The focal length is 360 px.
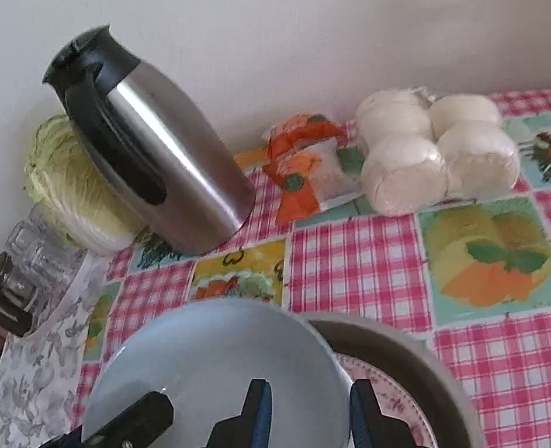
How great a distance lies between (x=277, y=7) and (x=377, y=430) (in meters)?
0.44

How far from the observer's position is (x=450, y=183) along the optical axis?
0.28m

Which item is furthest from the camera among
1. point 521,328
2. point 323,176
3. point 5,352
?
point 5,352

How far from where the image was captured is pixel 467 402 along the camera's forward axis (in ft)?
0.51

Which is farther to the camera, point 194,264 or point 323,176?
point 194,264

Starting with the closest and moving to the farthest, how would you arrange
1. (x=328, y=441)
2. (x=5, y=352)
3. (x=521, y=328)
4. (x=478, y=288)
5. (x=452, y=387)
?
(x=328, y=441)
(x=452, y=387)
(x=521, y=328)
(x=478, y=288)
(x=5, y=352)

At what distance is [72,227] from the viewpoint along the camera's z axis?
0.41 meters

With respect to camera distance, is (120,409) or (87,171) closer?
(120,409)

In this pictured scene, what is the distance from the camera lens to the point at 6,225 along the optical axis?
0.68 m

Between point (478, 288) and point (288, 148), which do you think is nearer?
point (478, 288)

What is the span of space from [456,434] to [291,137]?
1.123ft

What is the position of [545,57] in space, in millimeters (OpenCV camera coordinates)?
(350, -255, 349)

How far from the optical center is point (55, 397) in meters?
0.38

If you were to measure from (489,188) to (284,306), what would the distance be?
216mm

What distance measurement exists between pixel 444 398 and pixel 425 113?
25.3cm

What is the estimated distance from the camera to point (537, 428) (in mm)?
161

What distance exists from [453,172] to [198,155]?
238mm

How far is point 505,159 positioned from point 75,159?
0.43m

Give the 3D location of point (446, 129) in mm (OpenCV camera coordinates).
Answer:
(146, -89, 284)

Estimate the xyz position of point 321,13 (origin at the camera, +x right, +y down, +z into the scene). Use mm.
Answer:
(48, -259, 380)

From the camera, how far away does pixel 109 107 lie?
0.933 feet

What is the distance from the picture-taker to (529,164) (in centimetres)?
29.8

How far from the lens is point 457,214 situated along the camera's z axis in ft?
0.96
